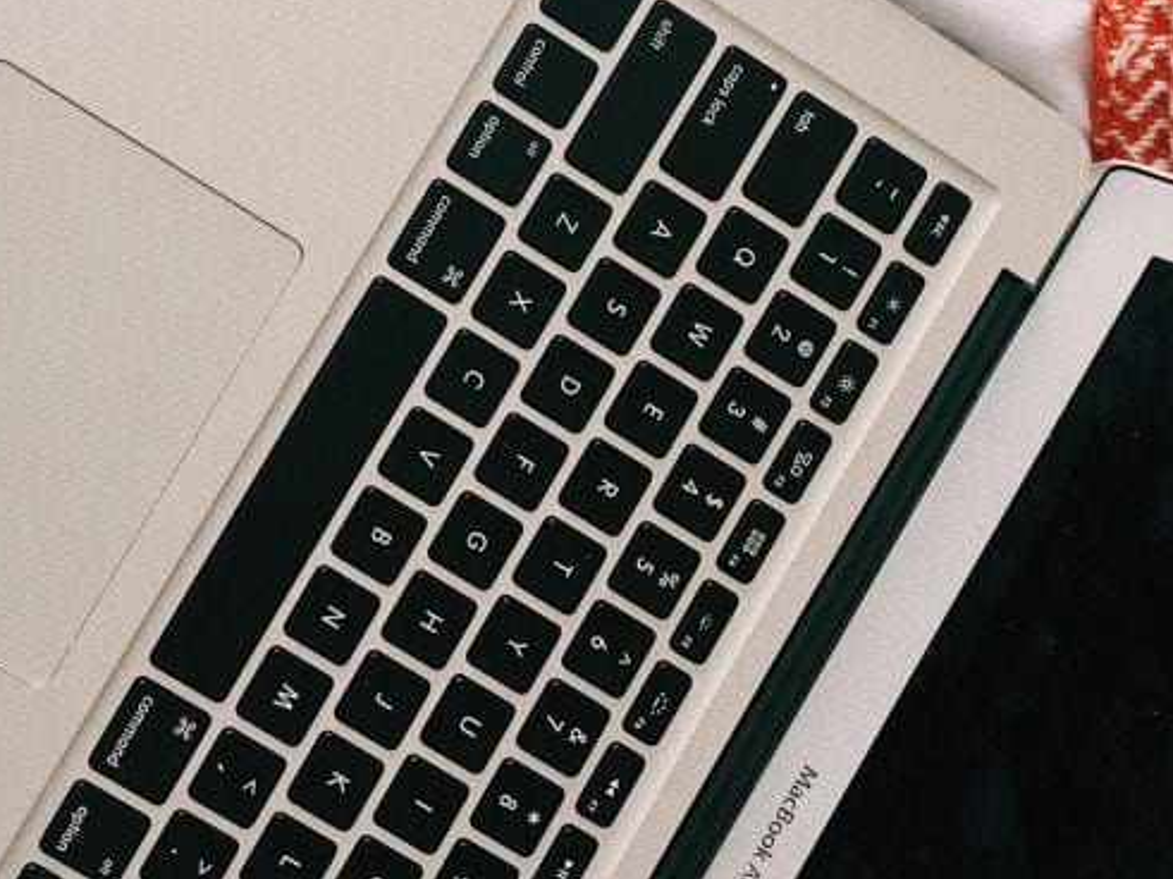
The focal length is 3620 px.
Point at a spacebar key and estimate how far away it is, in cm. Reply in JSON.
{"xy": [297, 490], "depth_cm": 73.2}
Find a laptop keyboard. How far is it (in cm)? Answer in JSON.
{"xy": [433, 646], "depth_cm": 74.0}
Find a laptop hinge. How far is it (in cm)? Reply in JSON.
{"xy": [708, 810], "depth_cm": 74.7}
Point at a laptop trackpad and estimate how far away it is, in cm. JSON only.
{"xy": [10, 376], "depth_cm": 72.6}
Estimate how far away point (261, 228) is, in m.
0.732
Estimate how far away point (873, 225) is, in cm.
75.2
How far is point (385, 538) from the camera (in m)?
0.736
